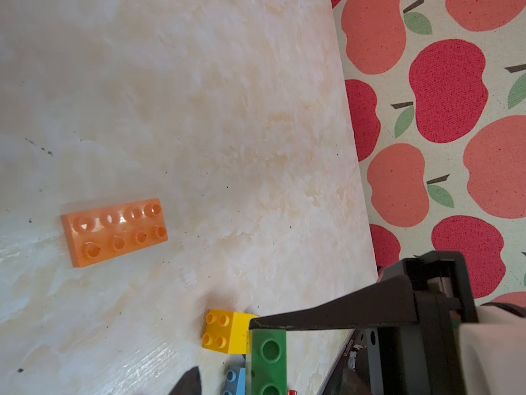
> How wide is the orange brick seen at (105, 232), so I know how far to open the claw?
About 31 mm
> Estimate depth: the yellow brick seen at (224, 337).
About 240 mm
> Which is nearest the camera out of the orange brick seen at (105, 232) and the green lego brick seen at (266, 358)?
The green lego brick
